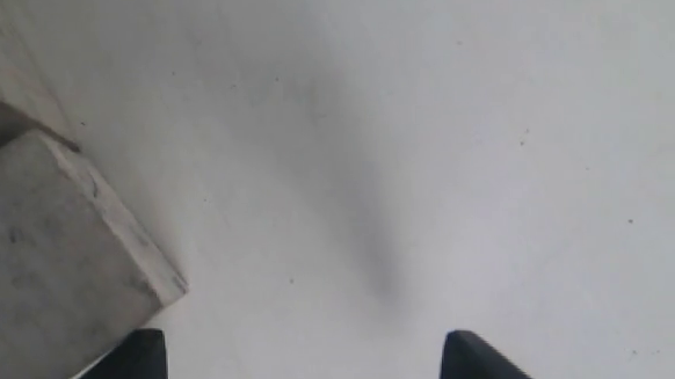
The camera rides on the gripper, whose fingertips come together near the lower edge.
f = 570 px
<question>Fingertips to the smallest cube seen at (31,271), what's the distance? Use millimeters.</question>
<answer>Roughly 56 millimeters</answer>
